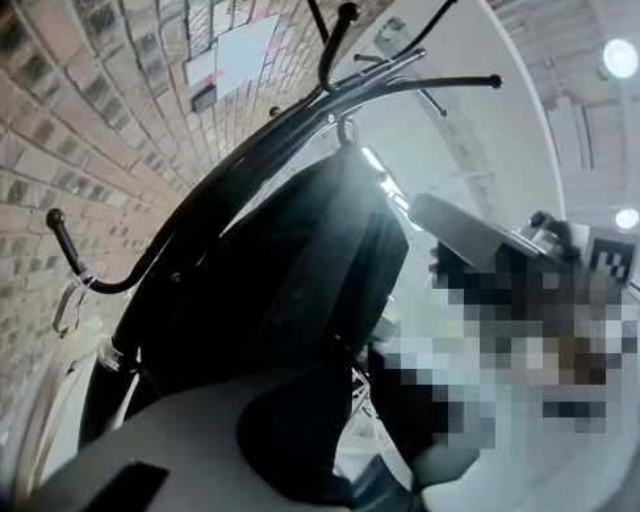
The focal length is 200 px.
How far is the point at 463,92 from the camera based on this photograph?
93.0 centimetres

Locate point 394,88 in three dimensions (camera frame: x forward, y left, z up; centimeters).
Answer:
(20.4, -9.1, 22.6)

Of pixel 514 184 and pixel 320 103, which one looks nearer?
pixel 320 103

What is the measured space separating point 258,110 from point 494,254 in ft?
3.948

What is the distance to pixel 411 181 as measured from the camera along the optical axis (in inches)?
80.48

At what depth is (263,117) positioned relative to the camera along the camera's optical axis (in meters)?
1.041

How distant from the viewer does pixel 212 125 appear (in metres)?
0.698

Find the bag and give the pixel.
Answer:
(314,288)

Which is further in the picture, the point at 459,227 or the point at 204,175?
the point at 204,175

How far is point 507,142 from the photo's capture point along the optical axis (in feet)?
3.122

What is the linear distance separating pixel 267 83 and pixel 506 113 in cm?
151.9

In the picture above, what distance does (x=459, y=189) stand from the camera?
165.9 centimetres

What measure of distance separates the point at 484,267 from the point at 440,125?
71.88 inches

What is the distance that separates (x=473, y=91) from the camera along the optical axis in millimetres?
868

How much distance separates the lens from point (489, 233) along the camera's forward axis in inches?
4.01

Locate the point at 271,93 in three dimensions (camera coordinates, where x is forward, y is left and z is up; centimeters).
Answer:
(84.1, 27.5, 81.3)

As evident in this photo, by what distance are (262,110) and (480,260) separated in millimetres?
1246

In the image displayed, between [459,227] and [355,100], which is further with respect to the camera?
[355,100]
